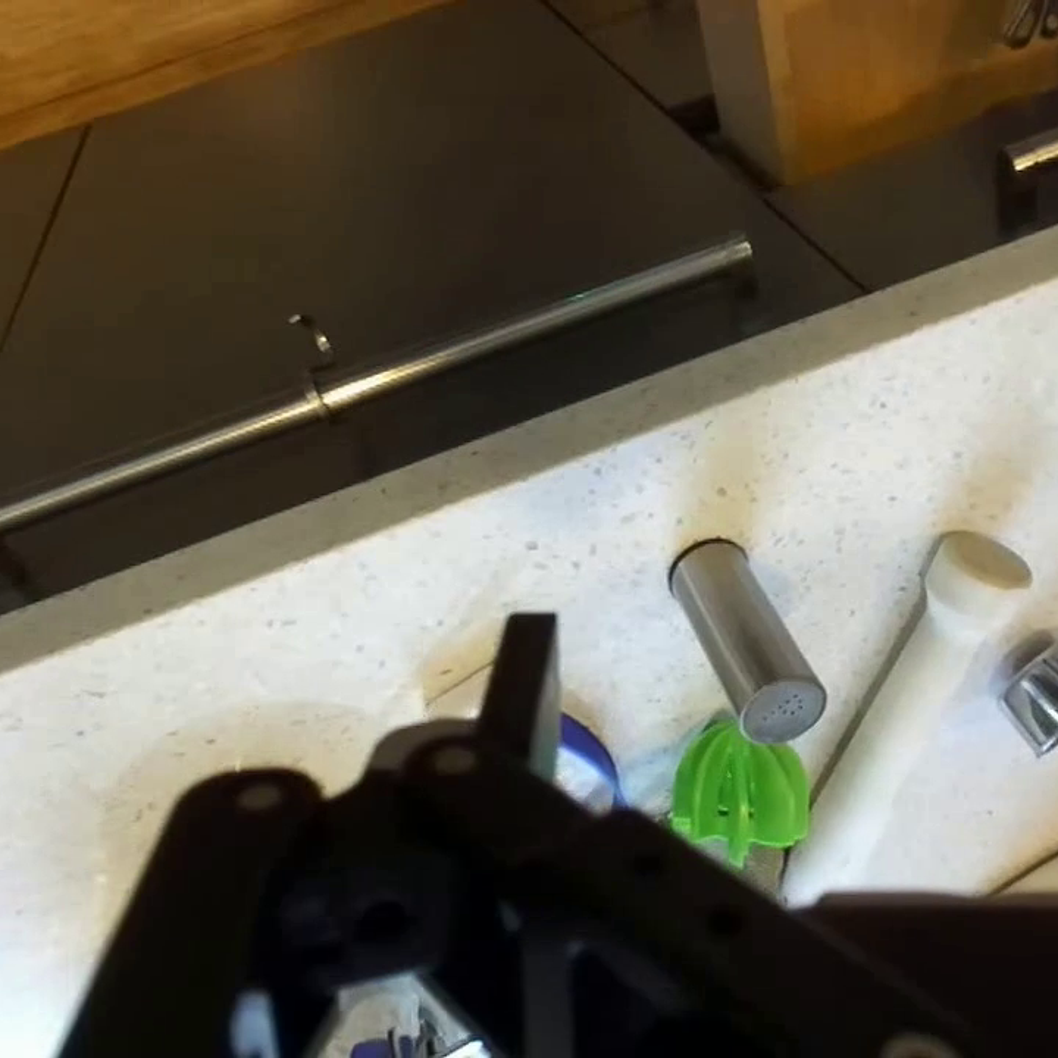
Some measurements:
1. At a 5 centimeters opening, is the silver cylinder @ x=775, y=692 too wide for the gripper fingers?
No.
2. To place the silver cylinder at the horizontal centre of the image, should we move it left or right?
Left.
